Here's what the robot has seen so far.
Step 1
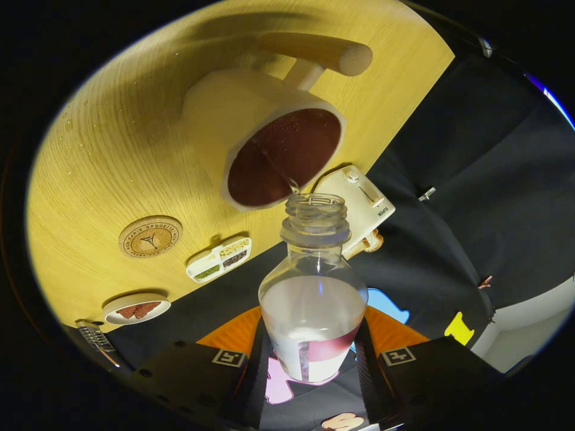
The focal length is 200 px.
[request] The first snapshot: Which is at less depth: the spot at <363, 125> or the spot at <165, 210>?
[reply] The spot at <165, 210>
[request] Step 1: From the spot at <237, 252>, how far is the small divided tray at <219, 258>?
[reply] Roughly 45 mm
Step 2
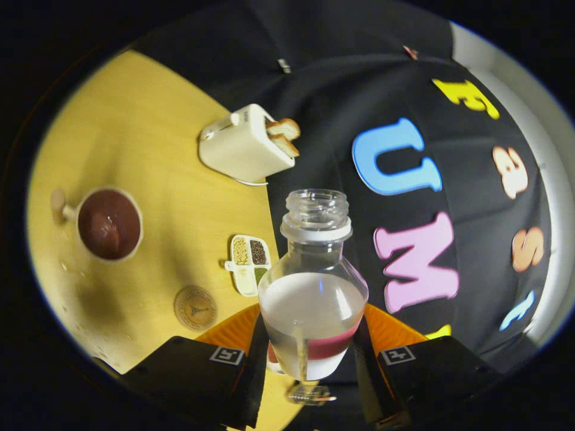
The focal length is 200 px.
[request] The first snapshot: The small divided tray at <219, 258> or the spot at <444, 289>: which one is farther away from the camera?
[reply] The spot at <444, 289>
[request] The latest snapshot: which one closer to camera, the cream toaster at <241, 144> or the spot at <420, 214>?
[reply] The cream toaster at <241, 144>
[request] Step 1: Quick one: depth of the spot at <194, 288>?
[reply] Roughly 477 mm
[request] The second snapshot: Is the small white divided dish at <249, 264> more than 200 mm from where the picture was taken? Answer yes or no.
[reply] Yes
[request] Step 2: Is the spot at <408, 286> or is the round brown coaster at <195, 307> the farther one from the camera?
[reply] The spot at <408, 286>
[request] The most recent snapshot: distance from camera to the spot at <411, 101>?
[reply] Roughly 585 mm
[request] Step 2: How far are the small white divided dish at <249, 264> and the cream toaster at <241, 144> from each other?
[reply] Roughly 297 mm
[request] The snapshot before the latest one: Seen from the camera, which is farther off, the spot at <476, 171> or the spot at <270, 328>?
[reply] The spot at <476, 171>
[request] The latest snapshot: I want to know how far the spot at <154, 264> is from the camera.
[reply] Roughly 244 mm
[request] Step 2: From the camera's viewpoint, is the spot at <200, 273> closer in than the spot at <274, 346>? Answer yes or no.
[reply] No
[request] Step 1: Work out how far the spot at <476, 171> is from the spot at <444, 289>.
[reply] Roughly 767 mm
